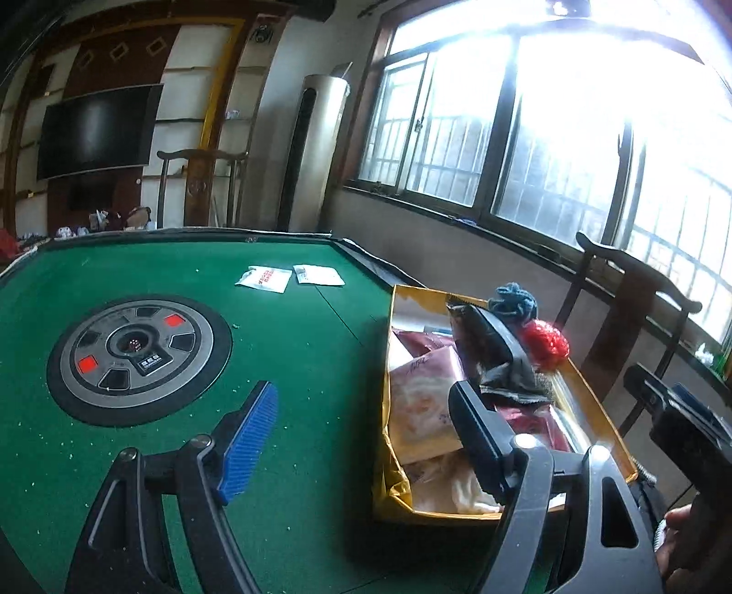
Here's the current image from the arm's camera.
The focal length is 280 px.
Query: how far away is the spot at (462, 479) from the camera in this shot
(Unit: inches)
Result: Around 6 in.
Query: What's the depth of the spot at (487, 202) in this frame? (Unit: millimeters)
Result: The camera is 1147 mm from the spot at (487, 202).
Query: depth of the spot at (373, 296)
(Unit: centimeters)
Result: Roughly 46 cm from the viewpoint.
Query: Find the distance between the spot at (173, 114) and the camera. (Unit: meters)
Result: Depth: 1.44 m.
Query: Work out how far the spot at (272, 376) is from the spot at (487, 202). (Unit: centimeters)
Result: That's roughly 125 cm.
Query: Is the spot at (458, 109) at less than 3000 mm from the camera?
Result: Yes.
